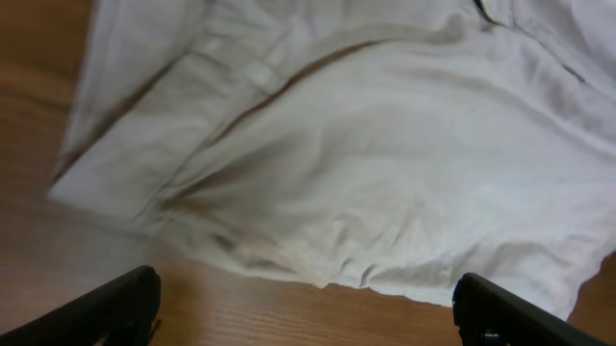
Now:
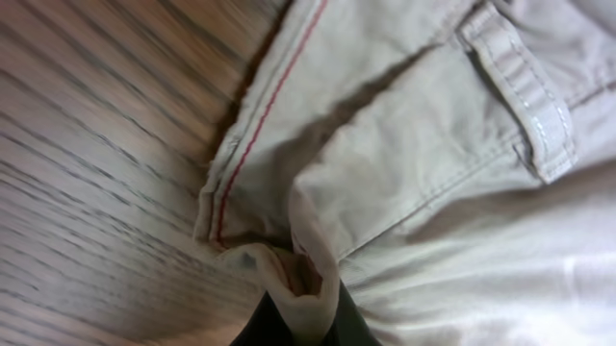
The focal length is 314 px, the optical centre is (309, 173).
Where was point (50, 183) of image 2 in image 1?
[57, 213]
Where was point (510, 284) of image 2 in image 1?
[328, 206]
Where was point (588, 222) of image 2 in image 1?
[353, 158]
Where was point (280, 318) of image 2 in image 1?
on the gripper
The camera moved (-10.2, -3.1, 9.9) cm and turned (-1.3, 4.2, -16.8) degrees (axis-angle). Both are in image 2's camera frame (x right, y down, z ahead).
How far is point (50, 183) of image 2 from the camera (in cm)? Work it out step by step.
Match in image 1: (57, 213)
Lens distortion: small
Corrected for the turn = (57, 213) rotated by (1.3, -4.2, 16.8) degrees = (17, 125)
Parallax in y = 125 - 183 = -58 px
Pixels from centre = 125 - 173 = -48 px
Depth = (focal length * move down - pixels from centre * move ahead) / parallax = (314 * (-3.1) - (-48) * 9.9) / (-58) = (-973.4 - (-475.2)) / (-58) = -498.2 / (-58) = 8.6 cm
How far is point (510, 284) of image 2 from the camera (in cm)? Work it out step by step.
Match in image 1: (328, 206)
Lens distortion: small
Corrected for the turn = (328, 206) rotated by (1.3, -4.2, 16.8) degrees = (296, 200)
Parallax in x = 296 - 510 = -214 px
Pixels from centre = 296 - 309 = -13 px
Depth = (focal length * move right - pixels from centre * move ahead) / parallax = (314 * (-10.2) - (-13) * 9.9) / (-214) = (-3202.8 - (-128.7)) / (-214) = -3074.1 / (-214) = 14.4 cm
